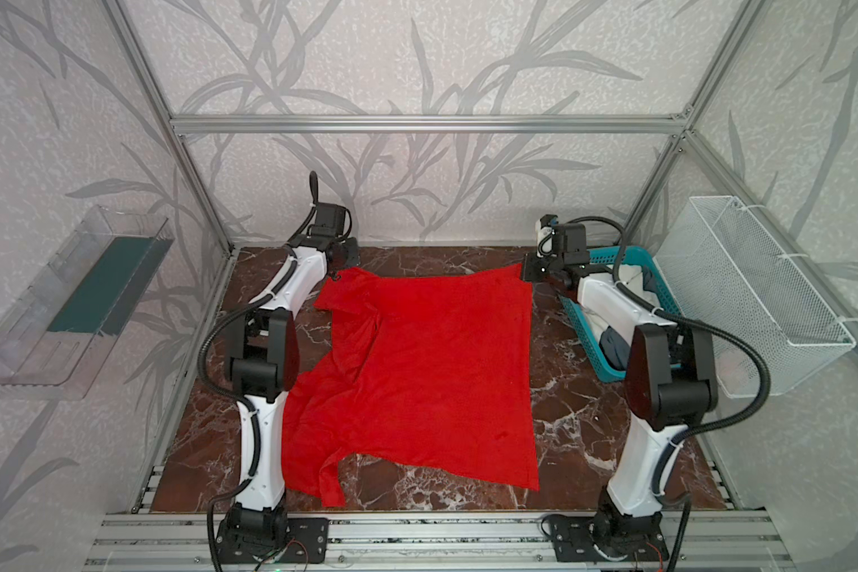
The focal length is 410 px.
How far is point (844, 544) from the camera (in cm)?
64.8
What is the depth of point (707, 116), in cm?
93.8
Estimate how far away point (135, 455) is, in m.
0.88
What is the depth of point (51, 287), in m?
0.67
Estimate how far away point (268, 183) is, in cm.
112.1
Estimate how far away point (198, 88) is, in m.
0.92
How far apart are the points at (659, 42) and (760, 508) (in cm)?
94.8
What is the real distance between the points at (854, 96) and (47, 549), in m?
1.44
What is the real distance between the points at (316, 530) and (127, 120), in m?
0.89
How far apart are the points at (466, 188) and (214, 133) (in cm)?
65.5
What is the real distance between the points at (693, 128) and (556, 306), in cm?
51.9
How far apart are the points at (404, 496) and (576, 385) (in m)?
0.46
